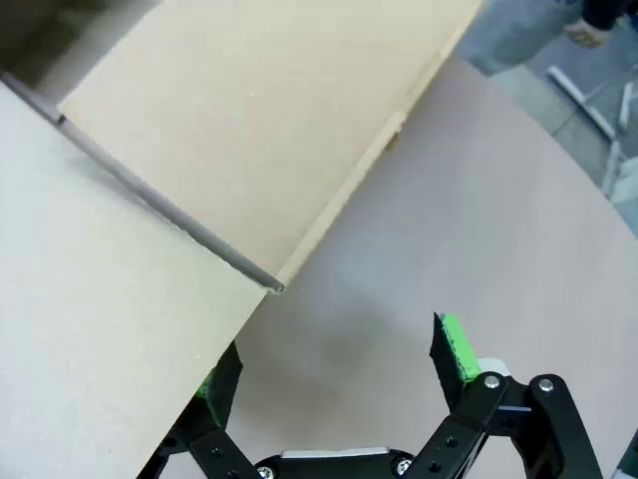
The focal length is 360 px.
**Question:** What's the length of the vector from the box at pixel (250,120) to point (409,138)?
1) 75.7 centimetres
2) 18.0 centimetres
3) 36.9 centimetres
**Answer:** 2

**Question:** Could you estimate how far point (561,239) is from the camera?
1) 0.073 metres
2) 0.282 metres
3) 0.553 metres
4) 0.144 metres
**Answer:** 2

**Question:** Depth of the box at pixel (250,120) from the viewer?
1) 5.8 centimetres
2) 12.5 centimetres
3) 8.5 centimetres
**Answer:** 2

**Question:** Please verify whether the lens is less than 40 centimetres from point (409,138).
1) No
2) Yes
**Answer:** 2

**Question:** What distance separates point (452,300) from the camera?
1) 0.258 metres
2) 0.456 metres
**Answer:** 1

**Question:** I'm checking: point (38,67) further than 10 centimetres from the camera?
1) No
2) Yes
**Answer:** 2

